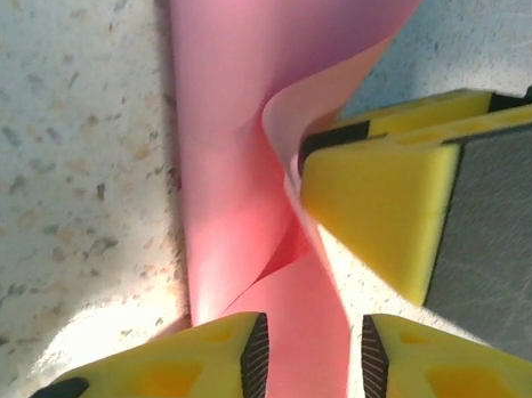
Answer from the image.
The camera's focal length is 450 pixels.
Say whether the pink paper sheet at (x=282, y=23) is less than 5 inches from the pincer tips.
Yep.
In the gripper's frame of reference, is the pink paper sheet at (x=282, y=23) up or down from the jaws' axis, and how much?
Up by 2.1 inches.
